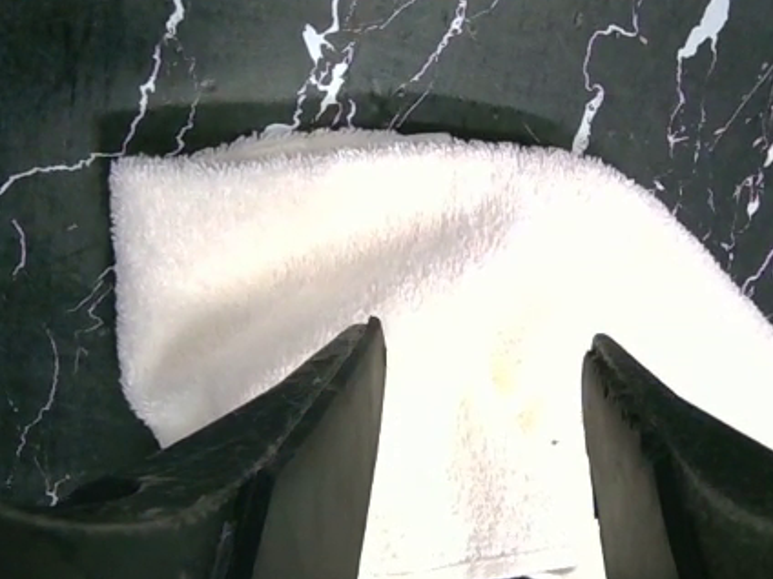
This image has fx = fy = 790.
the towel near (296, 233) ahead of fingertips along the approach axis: 5.4 cm.
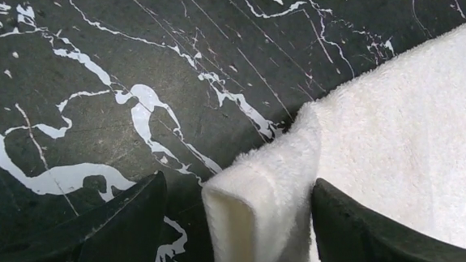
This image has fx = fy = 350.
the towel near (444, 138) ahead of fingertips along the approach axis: 7.5 cm.
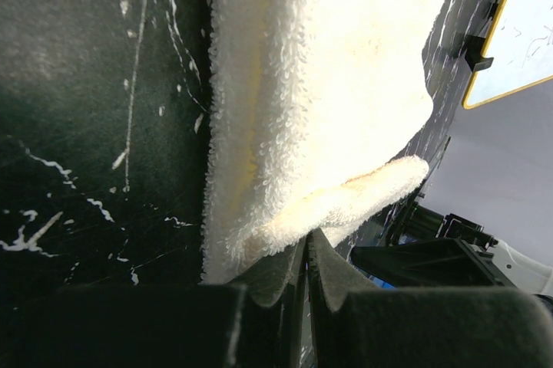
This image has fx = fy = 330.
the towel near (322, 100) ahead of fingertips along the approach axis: 0.9 cm.
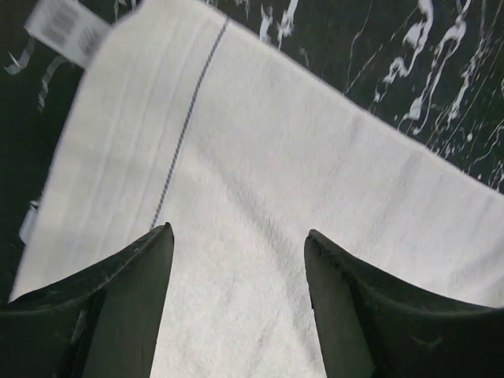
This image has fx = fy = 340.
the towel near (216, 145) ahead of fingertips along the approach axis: 10.1 cm.
